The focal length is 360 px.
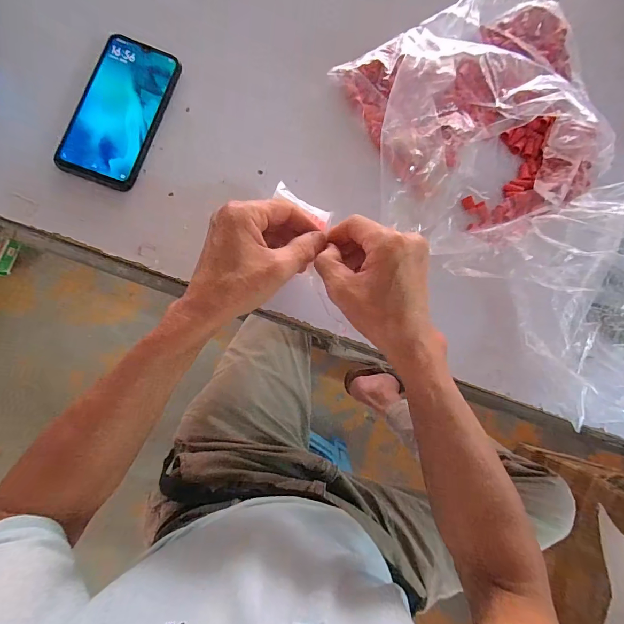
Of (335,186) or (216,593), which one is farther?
(335,186)

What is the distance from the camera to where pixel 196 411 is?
1.641 feet

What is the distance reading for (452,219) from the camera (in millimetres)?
381

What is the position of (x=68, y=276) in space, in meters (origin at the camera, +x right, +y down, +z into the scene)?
(-0.755, -0.111, 1.139)

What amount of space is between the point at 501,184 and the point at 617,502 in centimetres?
84.9

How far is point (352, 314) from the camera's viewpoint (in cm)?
28.5

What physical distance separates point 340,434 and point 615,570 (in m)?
0.674

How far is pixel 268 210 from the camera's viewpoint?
28.2 cm

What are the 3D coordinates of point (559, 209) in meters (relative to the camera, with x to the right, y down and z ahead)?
(0.269, -0.111, 0.378)

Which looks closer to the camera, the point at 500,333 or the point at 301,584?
the point at 301,584

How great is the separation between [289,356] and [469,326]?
0.963ft

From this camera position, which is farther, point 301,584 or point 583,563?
point 583,563

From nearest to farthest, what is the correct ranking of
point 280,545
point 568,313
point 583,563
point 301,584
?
point 301,584, point 280,545, point 568,313, point 583,563

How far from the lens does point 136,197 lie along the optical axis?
380mm

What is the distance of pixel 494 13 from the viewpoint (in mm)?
442

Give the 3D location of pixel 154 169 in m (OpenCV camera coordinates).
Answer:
(-0.166, -0.151, 0.385)

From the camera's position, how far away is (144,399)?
0.298 metres

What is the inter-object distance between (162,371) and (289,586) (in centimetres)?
19.5

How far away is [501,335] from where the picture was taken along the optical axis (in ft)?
1.326

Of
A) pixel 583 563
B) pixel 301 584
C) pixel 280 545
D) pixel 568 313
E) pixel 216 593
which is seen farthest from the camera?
pixel 583 563

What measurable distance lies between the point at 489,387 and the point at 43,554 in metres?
0.429

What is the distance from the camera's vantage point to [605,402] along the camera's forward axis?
373mm

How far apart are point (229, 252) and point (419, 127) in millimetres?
271
